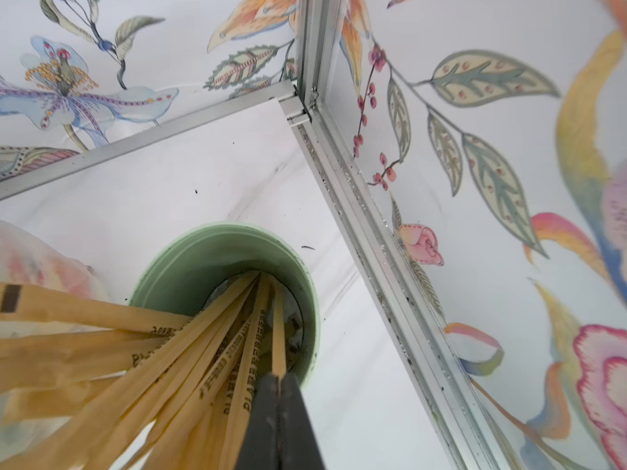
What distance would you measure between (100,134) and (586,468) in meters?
0.55

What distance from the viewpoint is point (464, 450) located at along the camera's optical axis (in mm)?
321

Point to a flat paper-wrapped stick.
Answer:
(278, 333)

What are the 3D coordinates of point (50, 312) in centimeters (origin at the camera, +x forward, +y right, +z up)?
(11.6, -10.9, -3.0)

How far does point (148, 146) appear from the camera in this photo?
349 mm

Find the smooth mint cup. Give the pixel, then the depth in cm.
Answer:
(175,262), 18.4 cm

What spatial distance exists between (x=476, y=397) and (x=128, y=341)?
1.138 ft

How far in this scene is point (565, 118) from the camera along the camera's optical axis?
17.7 cm

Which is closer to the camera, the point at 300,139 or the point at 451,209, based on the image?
the point at 451,209

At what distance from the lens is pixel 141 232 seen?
1.051 feet

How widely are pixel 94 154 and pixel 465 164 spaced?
40.7cm

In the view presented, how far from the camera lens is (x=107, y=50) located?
0.29 metres

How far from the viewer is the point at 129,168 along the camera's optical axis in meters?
0.34

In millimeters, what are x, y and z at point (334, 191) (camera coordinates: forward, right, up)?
(377, 23, 50)

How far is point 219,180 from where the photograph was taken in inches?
13.64

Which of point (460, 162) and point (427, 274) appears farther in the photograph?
point (427, 274)

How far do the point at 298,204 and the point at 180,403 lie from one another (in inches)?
9.45

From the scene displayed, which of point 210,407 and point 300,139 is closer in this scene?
point 210,407

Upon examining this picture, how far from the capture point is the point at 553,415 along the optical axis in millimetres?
272
